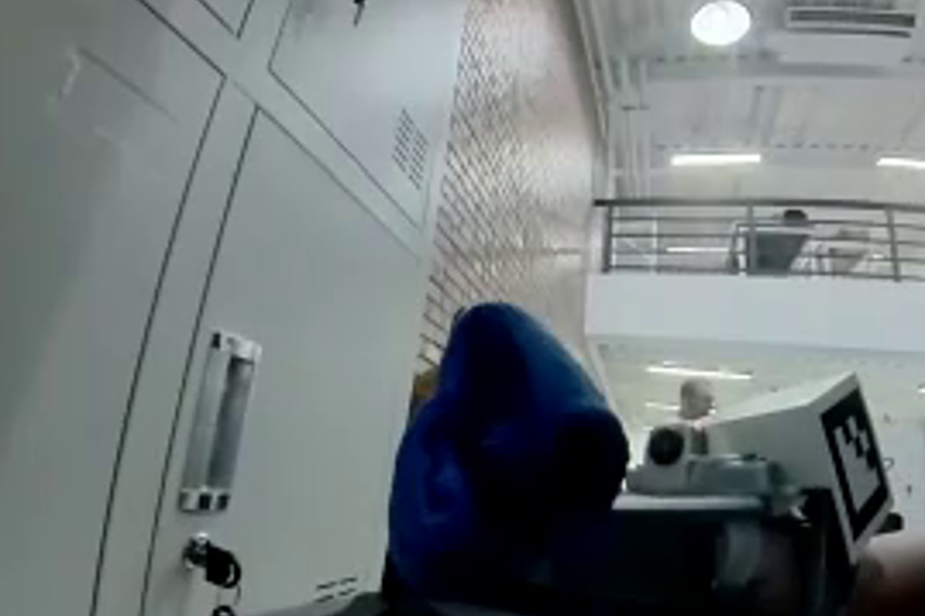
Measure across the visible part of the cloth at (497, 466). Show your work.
Real span ≈ 5.1 cm
Endpoints: (407, 424), (600, 515)
Span in the image = √((600 - 407)² + (515 - 424)²) = 213 px
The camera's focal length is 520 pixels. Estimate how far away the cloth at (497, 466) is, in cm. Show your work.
Depth = focal length × real span / span in the image = 520 × 5.1 / 213 = 12.5 cm
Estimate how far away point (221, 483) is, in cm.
30.3
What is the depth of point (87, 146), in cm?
21.2
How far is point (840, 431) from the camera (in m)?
0.161
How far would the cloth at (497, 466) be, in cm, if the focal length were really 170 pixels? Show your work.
Depth = focal length × real span / span in the image = 170 × 5.1 / 213 = 4.1 cm
